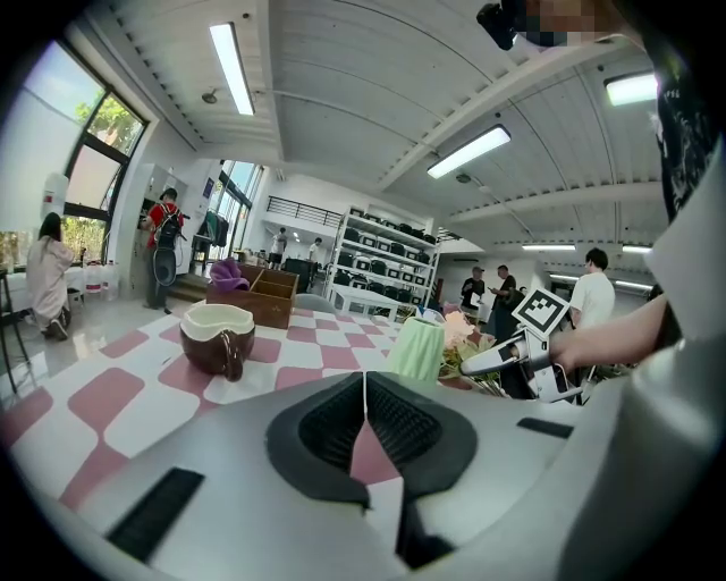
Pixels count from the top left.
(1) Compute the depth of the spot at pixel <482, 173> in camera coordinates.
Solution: 2.0 m
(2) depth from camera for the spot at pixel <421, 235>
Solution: 3.2 m
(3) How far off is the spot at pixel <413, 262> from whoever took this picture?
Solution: 3.2 m
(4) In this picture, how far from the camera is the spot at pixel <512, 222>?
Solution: 2.9 m
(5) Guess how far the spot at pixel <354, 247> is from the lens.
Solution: 2.9 m
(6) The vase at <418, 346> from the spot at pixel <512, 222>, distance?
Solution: 4.6 m
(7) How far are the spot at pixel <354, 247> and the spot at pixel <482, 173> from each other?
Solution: 2.4 m
